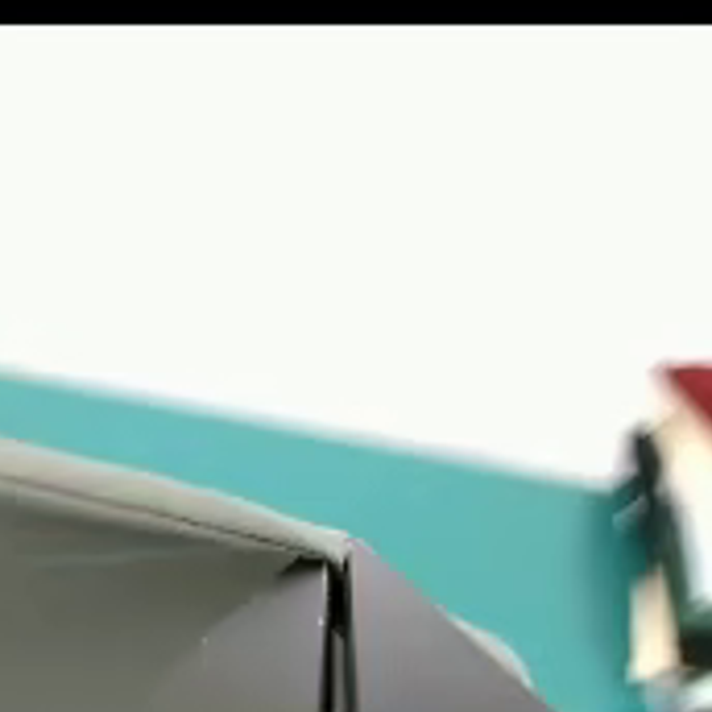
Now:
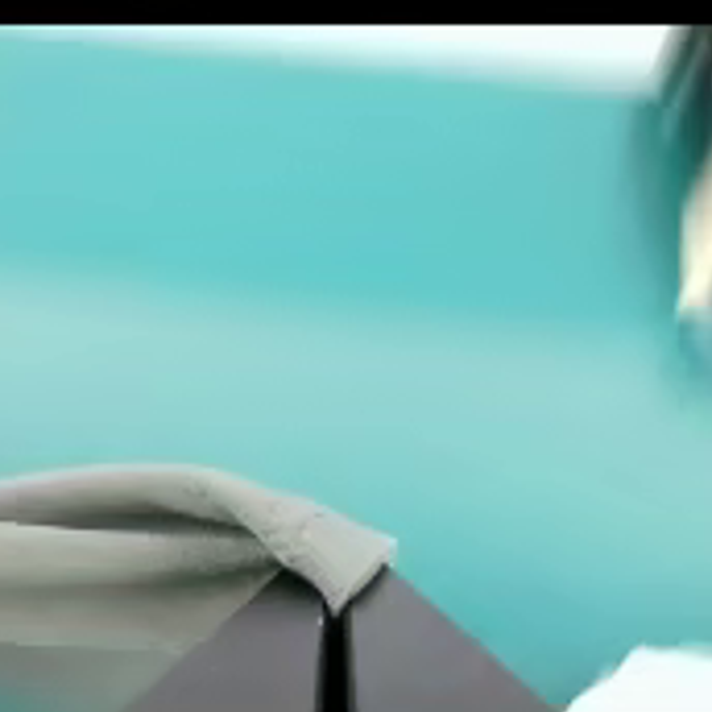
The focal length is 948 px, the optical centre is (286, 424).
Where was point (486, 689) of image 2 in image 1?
on the gripper
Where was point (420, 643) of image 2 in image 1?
on the gripper
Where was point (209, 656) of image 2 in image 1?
on the gripper
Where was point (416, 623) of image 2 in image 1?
on the gripper
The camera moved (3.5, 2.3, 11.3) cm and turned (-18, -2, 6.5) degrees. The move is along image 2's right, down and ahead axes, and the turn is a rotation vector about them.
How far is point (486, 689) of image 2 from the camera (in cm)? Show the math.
In image 1: it moves with the camera, so can't triangulate
Depth ≈ 10.9 cm
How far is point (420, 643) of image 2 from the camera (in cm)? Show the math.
In image 1: it moves with the camera, so can't triangulate
Depth ≈ 12.2 cm
